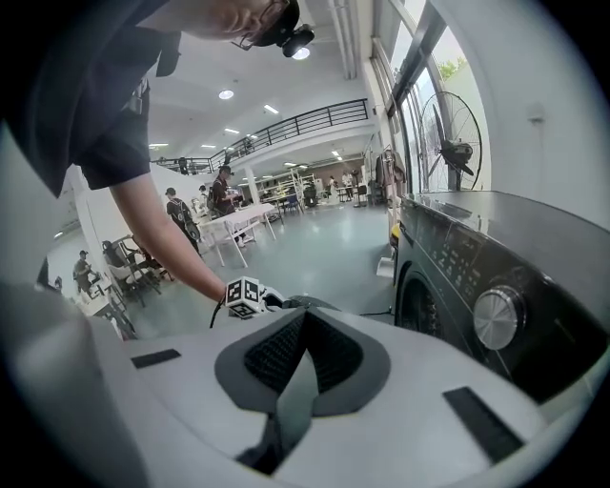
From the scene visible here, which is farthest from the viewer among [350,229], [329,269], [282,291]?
[350,229]

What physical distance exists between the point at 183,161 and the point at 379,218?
7.500 m

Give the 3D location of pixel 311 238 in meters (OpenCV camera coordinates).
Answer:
(0.038, 0.033, 2.571)

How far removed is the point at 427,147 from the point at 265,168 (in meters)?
5.365

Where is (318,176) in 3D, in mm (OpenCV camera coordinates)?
(368, -2275, 5208)

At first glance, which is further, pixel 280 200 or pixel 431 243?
pixel 280 200

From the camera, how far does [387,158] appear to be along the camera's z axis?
281.5 centimetres

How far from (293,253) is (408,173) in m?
2.964

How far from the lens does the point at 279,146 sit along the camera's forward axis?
15.325 ft

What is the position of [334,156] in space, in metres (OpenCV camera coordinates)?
(0.943, -3.029, 4.998)

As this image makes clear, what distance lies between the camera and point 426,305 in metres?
0.357

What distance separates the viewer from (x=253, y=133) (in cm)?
459.5

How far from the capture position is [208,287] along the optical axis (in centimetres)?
31.4

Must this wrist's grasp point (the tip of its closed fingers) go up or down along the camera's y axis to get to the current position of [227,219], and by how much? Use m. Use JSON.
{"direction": "up", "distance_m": 0.278}

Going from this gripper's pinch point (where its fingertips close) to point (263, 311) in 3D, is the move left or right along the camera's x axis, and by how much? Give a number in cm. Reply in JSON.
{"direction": "left", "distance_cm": 12.3}

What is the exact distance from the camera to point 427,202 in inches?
11.74

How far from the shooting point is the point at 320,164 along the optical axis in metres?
5.139

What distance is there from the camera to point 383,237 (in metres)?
2.050

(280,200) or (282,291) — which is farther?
(280,200)

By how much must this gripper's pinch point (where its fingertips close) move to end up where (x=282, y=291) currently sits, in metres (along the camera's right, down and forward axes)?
(-0.266, 0.508, 1.312)

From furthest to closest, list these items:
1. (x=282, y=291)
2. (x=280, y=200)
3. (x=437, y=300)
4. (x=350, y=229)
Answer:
(x=280, y=200)
(x=350, y=229)
(x=282, y=291)
(x=437, y=300)

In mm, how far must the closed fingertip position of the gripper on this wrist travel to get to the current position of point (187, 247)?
340

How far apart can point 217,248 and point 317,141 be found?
453.5 centimetres

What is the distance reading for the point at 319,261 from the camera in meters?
1.834

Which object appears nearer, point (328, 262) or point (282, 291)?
point (282, 291)

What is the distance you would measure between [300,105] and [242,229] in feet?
15.839

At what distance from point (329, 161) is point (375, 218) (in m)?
3.320
